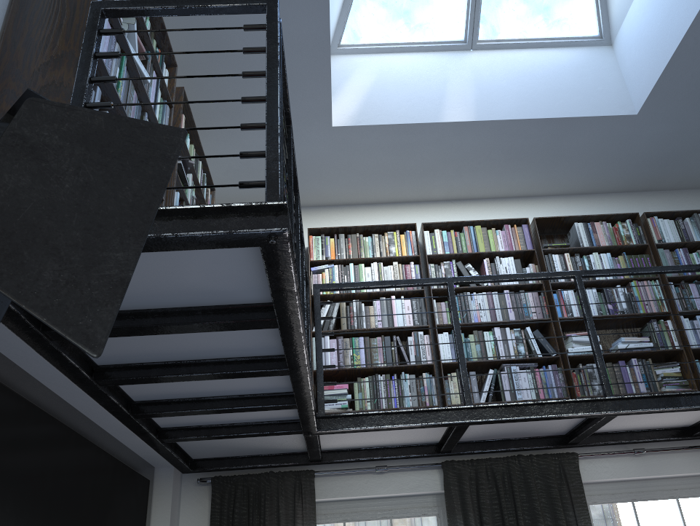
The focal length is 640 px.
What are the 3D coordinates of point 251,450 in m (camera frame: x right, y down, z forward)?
(-0.65, 1.23, 4.32)

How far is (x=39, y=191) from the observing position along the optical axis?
0.44 meters

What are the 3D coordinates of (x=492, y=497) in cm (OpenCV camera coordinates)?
(95, 155, 433)

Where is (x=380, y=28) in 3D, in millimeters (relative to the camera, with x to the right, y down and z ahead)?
(229, -1775, 4819)

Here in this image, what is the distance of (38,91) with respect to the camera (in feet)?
6.58

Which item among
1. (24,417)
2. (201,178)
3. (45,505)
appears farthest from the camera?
(201,178)

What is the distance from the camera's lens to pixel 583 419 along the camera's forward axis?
4.16 metres

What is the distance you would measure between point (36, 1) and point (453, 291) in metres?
2.78

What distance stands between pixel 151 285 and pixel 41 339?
472mm

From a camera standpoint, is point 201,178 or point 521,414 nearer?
point 521,414

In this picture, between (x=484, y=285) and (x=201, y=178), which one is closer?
(x=201, y=178)

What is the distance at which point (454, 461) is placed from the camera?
4419 mm

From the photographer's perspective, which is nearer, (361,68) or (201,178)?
(201,178)

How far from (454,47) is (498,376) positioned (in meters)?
2.48

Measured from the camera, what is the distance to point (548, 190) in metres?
5.46

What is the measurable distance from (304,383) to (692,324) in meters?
3.28

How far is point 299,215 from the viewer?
3048 millimetres

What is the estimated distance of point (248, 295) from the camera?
7.20 ft

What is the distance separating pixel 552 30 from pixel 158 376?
12.9 ft

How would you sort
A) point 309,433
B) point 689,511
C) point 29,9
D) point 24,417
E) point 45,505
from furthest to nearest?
point 689,511, point 309,433, point 45,505, point 24,417, point 29,9

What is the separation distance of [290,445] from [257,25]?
294 cm

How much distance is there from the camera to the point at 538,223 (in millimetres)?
5169

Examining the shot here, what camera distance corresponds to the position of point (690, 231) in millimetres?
5089
